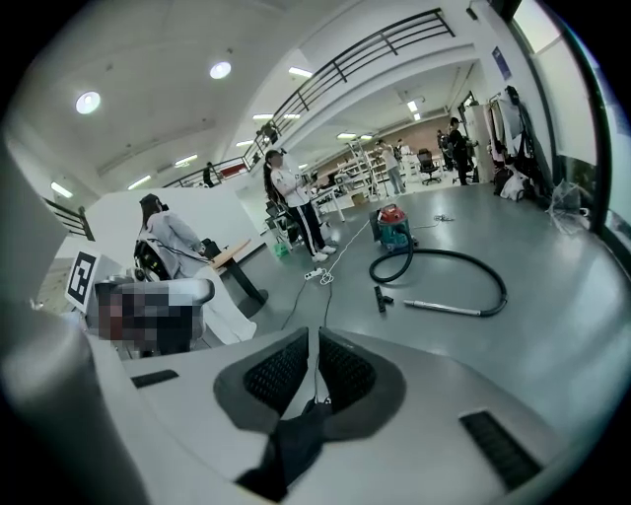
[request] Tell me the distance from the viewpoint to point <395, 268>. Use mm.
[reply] 1277 mm
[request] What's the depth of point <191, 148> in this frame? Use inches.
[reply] 182.5 in
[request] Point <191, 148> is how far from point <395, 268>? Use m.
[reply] 8.558 m
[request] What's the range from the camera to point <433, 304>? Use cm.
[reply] 80.8 cm
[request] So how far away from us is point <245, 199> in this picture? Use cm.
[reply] 611.5 cm
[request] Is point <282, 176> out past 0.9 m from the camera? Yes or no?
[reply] Yes
